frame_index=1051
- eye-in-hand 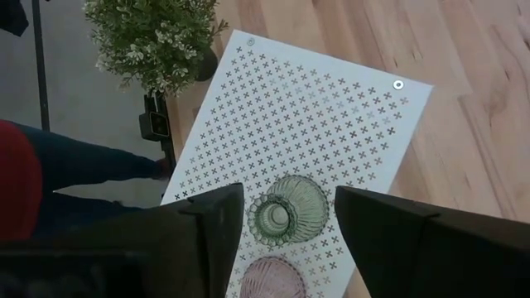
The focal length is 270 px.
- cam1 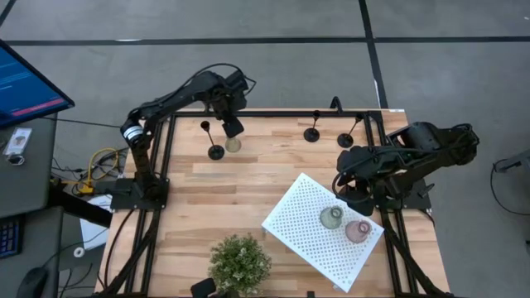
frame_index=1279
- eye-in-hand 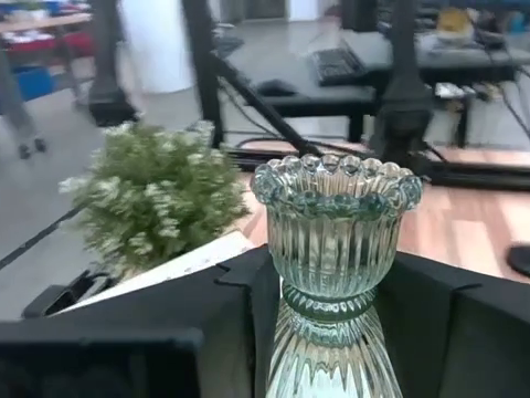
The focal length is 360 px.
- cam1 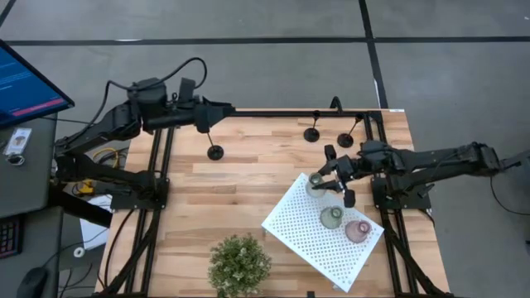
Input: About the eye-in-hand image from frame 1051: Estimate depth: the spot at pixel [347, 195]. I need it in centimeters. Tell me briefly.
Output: Somewhere near 9.8 cm.
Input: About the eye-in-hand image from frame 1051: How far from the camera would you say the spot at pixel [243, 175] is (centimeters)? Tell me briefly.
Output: 30.2 cm or so.
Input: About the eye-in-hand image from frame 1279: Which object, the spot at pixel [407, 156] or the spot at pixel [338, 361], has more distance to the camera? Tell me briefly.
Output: The spot at pixel [407, 156], by depth.
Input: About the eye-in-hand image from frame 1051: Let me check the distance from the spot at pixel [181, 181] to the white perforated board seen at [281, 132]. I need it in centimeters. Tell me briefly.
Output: It comes to 13.7 cm.
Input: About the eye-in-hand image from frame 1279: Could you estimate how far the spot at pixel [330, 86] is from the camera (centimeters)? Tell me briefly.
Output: 104.2 cm, roughly.
